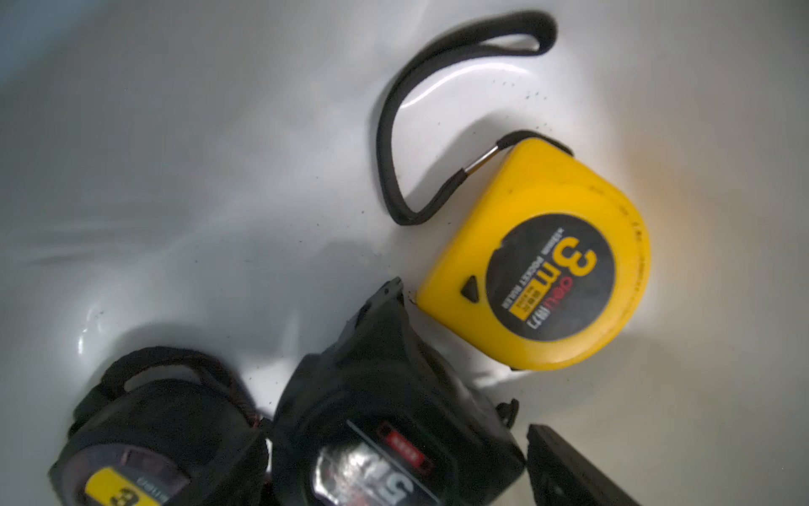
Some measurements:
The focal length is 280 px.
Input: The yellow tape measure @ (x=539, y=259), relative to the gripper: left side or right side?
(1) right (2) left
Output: 1
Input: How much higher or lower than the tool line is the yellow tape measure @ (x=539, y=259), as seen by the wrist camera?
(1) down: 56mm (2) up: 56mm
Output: 2
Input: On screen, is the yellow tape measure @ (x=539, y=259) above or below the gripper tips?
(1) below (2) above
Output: 2
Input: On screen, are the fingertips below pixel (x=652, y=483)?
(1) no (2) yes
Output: 1
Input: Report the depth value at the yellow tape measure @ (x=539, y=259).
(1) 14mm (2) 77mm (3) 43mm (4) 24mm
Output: 2
